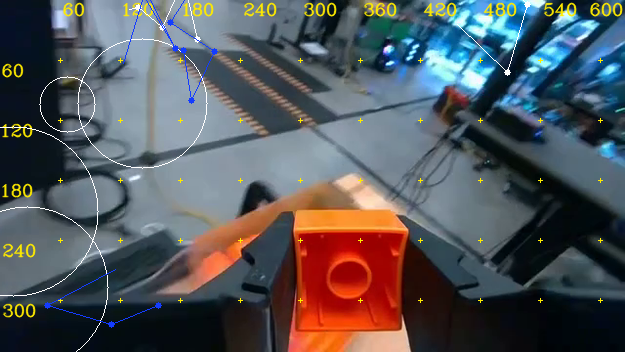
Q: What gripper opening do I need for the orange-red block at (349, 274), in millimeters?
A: 30 mm
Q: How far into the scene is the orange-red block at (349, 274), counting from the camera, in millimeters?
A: 87 mm
